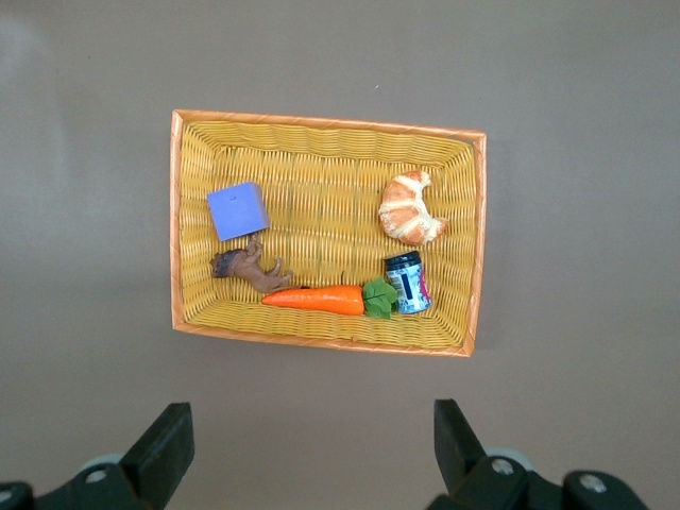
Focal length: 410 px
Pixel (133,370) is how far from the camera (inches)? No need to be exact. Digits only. 24
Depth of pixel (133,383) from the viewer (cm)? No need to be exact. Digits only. 61
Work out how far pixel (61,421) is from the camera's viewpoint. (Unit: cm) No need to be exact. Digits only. 62
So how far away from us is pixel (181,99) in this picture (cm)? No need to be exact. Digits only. 58
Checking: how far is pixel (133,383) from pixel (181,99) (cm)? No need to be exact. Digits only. 42
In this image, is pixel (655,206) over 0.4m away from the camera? Yes.
